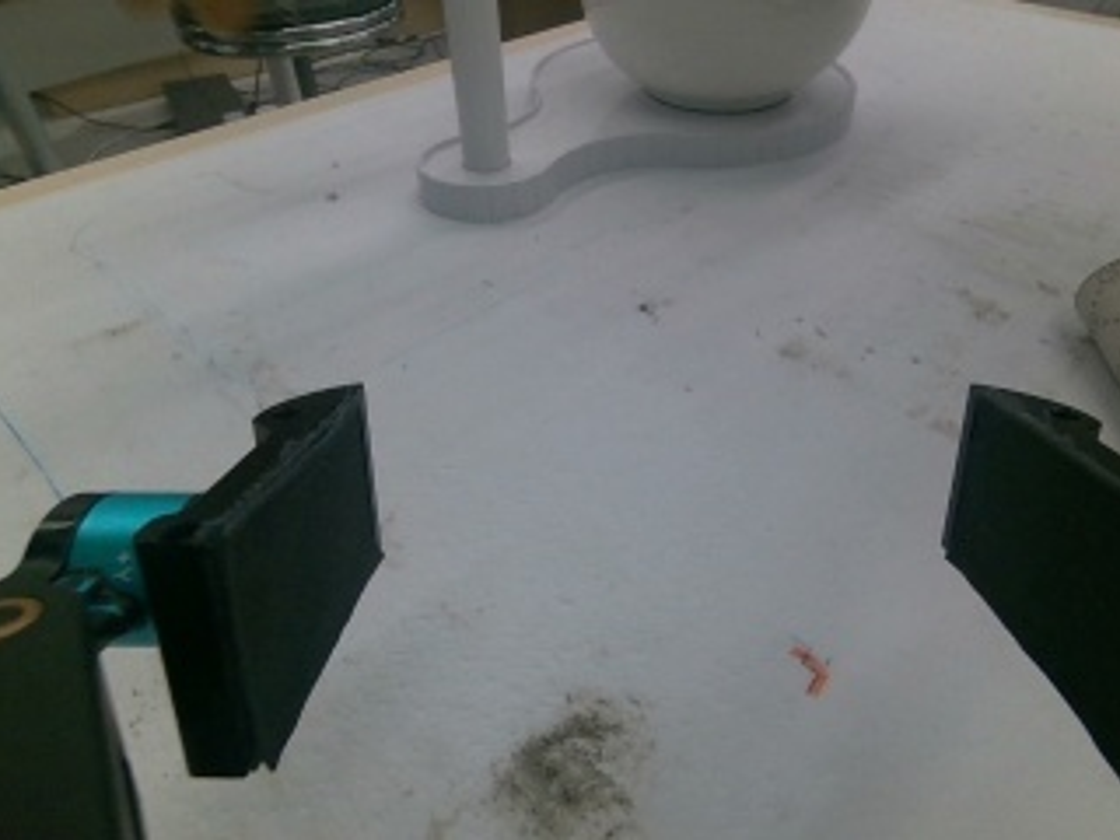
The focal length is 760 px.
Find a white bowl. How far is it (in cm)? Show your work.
Pixel: (715, 54)
Endpoints: (610, 56), (834, 56)
Apparent size = 834 − 610 = 224 px
Real size ≈ 10.1 cm
Depth = focal length × real size ÷ apparent size = 760 × 10.1 ÷ 224 = 34.3 cm
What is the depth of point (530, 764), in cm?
14.6
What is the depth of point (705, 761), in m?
0.146
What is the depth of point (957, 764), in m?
0.146
